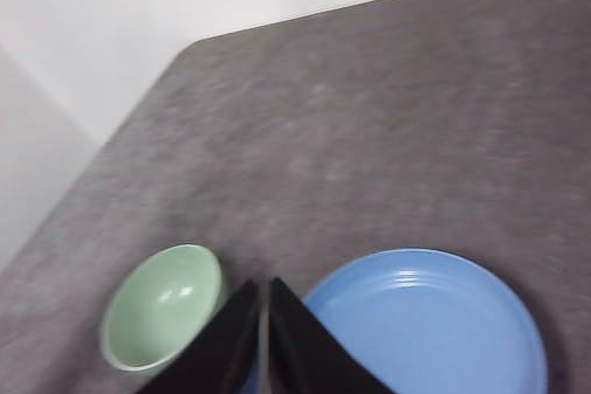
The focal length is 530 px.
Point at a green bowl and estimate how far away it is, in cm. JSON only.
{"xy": [170, 297], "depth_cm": 59.0}
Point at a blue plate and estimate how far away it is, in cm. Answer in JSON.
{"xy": [437, 326], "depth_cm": 40.7}
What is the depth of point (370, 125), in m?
0.615
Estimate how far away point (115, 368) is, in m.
0.557
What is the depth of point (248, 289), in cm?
11.6
